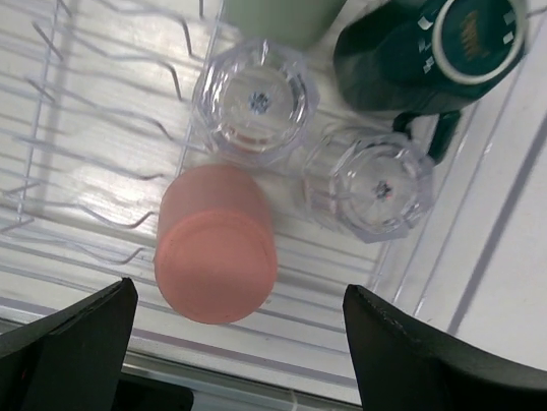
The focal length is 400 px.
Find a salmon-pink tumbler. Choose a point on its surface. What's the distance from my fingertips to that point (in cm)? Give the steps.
Where the fingertips would meet: pixel (238, 291), depth ≈ 14.9 cm
Salmon-pink tumbler: pixel (216, 244), depth ≈ 18.8 cm
Forward = object depth − fingertip depth = 18.8 − 14.9 = 3.9 cm
Right of the fingertips ≈ -1.2 cm
Down from the fingertips ≈ -1.7 cm
Distance = √(forward² + right² + down²) = √(3.9² + (-1.2)² + (-1.7)²) = 4.4 cm
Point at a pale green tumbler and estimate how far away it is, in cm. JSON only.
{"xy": [281, 12], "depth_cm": 22.2}
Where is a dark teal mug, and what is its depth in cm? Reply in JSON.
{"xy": [429, 48], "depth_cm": 19.6}
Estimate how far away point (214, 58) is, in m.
0.210
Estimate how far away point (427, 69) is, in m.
0.201
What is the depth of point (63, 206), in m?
0.332
